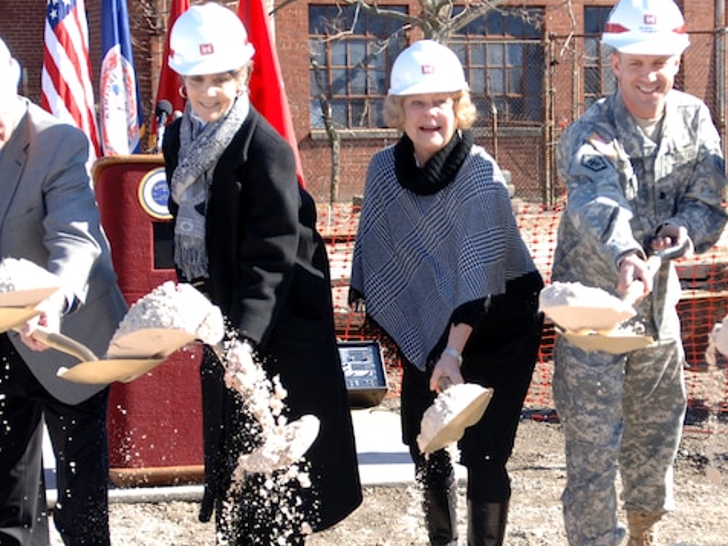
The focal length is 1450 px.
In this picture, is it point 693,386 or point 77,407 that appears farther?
point 693,386

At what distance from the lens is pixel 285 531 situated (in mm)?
4313

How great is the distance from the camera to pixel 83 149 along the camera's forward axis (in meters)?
4.43

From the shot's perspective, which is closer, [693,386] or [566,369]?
[566,369]

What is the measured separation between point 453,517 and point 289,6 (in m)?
14.9

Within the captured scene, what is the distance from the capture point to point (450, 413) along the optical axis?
3859 millimetres

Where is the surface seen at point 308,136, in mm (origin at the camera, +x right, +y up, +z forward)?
(-734, 1805, 19361)

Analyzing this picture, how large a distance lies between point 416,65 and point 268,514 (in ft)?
4.59

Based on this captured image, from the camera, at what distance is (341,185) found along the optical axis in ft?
63.7

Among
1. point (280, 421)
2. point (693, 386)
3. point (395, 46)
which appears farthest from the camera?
point (395, 46)

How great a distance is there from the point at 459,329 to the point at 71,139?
1295 millimetres

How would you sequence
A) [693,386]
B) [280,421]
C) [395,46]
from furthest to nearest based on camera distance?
[395,46] > [693,386] > [280,421]

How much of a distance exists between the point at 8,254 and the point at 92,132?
5438 mm

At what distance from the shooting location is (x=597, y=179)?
13.7ft

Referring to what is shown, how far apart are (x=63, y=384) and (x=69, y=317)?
0.20 meters

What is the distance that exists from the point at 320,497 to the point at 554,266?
1.00 meters

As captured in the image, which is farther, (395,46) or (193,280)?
(395,46)

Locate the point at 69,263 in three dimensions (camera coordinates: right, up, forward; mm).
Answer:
(-841, 25, 4194)

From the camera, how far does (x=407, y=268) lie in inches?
178

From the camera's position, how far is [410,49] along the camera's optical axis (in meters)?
4.43

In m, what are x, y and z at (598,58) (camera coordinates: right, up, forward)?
(3.23, 2.95, 19.88)

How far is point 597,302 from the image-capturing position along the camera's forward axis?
3.67 m

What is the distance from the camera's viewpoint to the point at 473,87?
19568 mm
